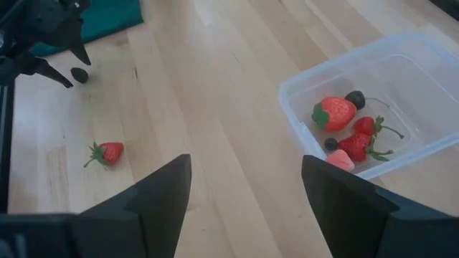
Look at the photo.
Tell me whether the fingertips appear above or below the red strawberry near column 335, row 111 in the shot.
below
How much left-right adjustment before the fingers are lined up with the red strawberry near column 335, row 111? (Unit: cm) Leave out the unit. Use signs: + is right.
+11.5
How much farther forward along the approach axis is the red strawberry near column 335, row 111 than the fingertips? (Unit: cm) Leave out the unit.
16.9
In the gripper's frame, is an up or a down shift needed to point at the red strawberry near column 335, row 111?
down
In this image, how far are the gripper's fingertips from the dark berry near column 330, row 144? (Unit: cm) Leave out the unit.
21.9
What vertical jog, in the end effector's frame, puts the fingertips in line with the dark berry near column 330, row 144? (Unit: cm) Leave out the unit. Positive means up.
-6.6
